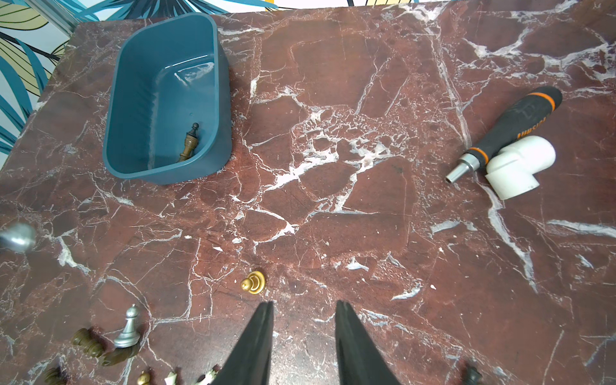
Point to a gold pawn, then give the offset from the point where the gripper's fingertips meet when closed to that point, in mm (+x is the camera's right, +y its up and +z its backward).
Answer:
(253, 282), offset (-59, -55, -168)

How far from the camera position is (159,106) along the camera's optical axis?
1.234ft

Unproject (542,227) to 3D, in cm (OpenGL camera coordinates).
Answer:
(26.9, -4.0, -24.1)

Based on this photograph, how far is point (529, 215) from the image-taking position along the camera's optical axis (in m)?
0.25

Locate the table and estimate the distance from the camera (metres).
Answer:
(366,233), 0.269 metres

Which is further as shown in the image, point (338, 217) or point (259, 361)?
point (338, 217)

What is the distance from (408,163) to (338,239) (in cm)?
13.1

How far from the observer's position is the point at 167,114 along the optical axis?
36.8 cm

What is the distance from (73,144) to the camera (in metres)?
0.39

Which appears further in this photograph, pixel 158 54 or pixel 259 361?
pixel 158 54

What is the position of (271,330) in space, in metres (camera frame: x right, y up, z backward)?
(-0.013, -0.057, -0.093)

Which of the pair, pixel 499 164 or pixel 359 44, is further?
pixel 359 44

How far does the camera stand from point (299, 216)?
28.9cm

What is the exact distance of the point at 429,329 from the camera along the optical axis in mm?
232

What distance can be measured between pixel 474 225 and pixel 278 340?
0.26 metres

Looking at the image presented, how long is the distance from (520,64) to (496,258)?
255 mm

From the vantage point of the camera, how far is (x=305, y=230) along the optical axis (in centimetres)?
28.2

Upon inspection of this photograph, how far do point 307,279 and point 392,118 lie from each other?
23.6 cm

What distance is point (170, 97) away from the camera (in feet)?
1.24
